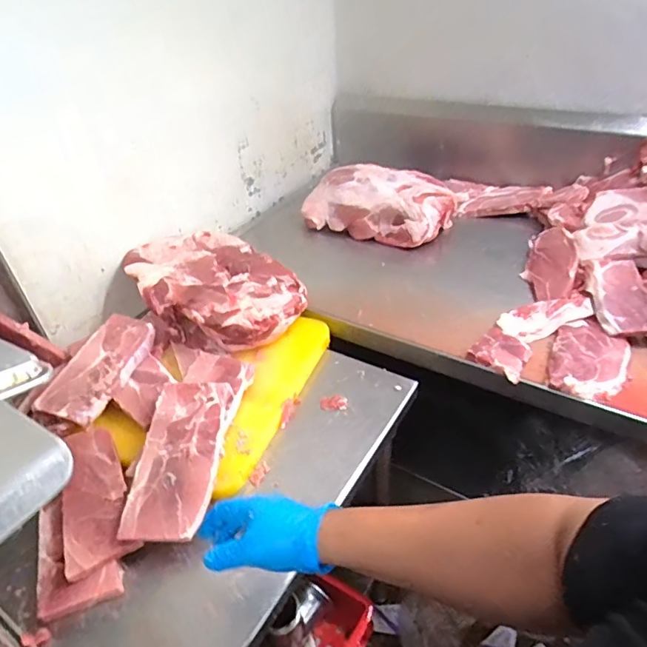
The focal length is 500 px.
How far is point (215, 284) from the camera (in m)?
0.912
